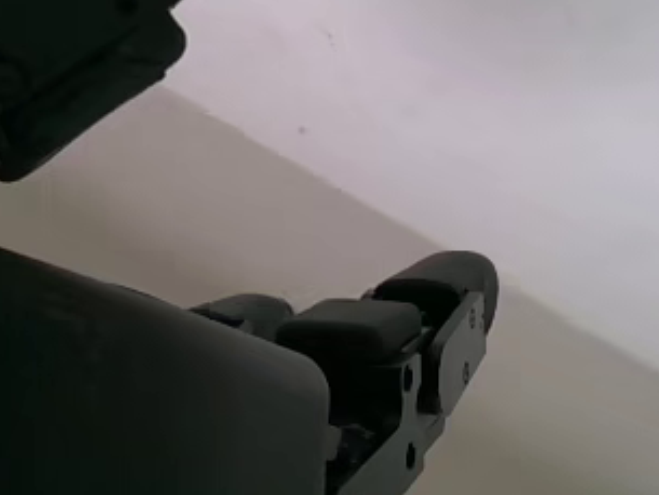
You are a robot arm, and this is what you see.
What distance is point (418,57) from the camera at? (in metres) 0.409 m
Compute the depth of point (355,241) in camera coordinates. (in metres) 0.724 m
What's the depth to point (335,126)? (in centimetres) 56.0 cm
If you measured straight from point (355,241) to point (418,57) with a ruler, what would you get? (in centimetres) 32.7 cm
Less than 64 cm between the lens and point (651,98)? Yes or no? yes
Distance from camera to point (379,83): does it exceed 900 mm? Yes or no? no
